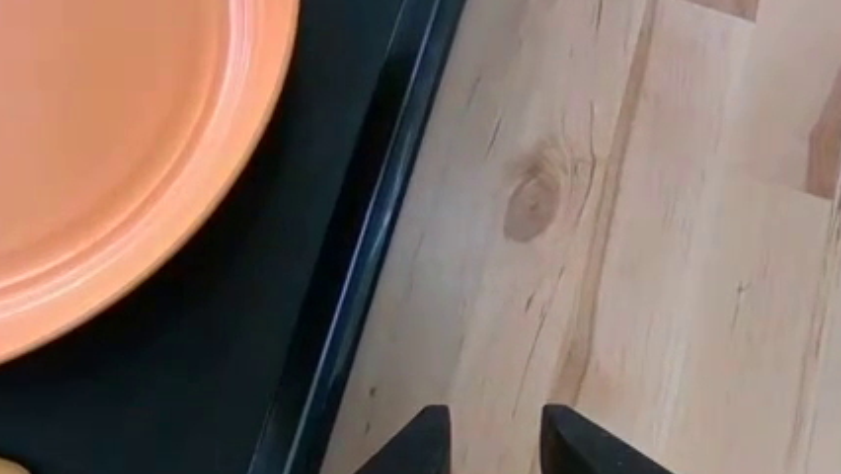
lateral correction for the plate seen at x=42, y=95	left
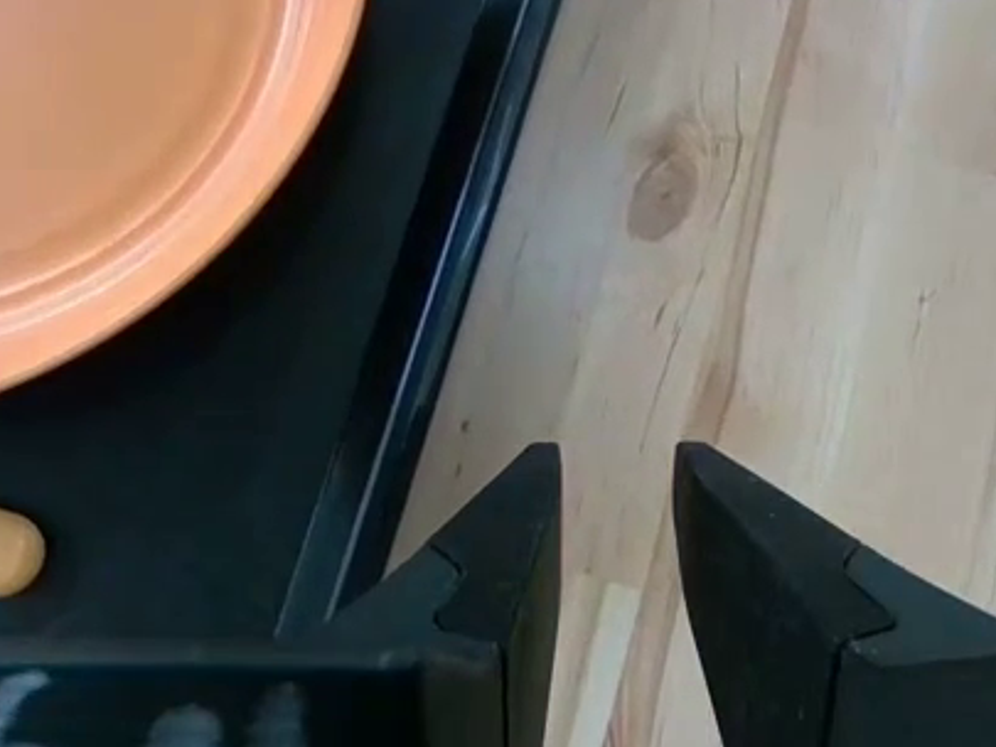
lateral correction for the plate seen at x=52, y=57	left
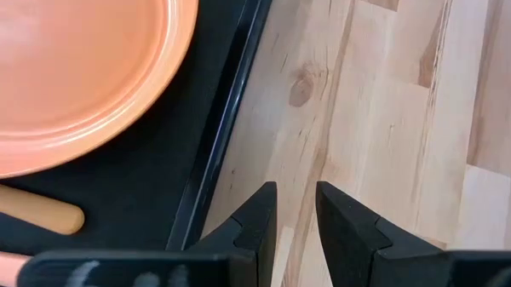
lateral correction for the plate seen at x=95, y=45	left
